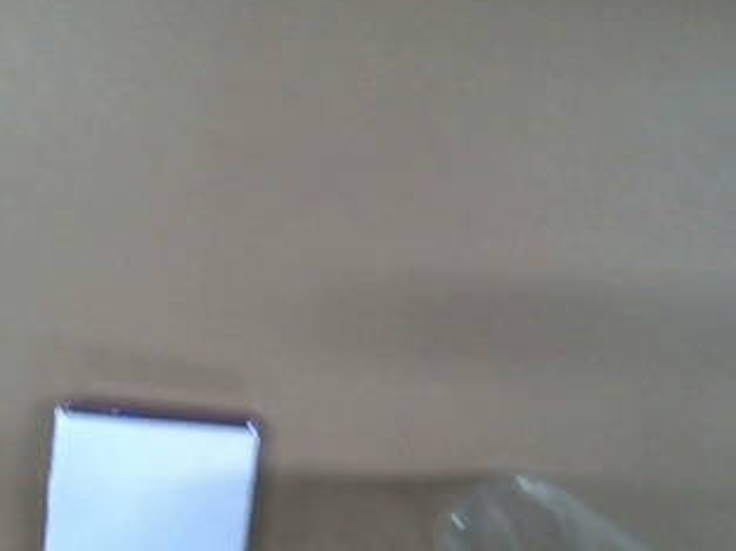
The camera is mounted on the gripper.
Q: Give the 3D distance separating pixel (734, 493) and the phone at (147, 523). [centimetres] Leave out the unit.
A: 23.9
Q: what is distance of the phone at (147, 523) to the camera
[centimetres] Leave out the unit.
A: 33.8
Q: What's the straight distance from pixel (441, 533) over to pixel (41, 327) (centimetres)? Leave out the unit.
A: 17.7
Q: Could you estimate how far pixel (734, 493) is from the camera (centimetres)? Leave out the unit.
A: 38.2
